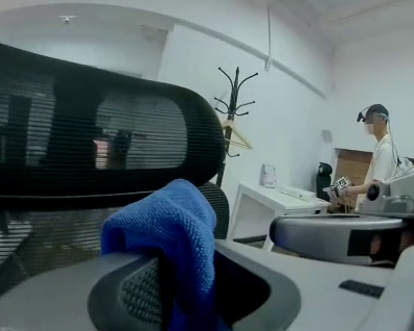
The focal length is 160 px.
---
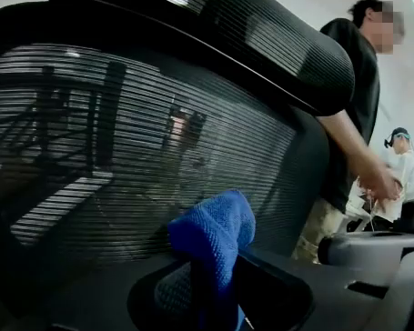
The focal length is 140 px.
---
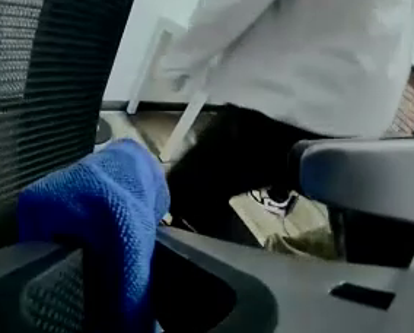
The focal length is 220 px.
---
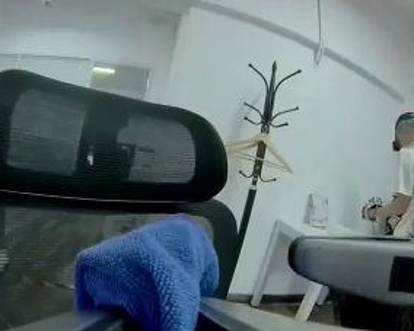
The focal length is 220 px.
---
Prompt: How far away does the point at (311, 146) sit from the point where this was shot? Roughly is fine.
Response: approx. 1.7 m

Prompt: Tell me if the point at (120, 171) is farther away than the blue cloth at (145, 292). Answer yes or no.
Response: yes

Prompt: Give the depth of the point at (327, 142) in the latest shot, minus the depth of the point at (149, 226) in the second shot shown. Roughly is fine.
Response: 1.6 m

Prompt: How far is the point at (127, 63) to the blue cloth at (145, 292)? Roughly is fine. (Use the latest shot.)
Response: approx. 3.5 m

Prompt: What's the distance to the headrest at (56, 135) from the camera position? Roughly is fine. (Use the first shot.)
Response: approx. 0.1 m

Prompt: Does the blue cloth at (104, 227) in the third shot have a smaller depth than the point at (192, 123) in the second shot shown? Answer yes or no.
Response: yes

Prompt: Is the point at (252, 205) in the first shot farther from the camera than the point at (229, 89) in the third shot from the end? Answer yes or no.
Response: yes

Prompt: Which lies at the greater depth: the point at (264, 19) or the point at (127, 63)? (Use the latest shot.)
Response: the point at (127, 63)

